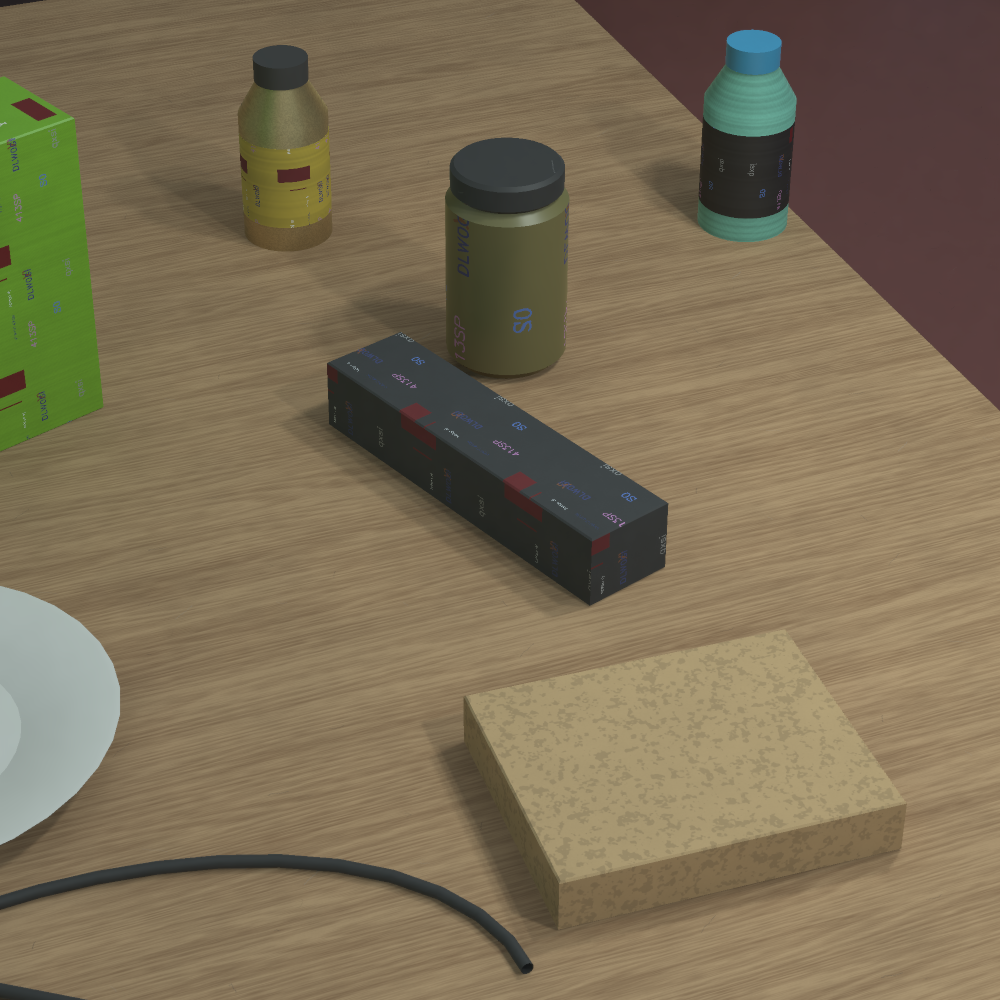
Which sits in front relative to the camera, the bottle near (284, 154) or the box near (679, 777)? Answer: the box
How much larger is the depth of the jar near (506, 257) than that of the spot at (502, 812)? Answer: 0.23 m
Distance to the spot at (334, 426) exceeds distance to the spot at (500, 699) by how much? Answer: 0.21 m
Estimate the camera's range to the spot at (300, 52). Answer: 1.39 m
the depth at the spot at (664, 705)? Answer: 1.06 m
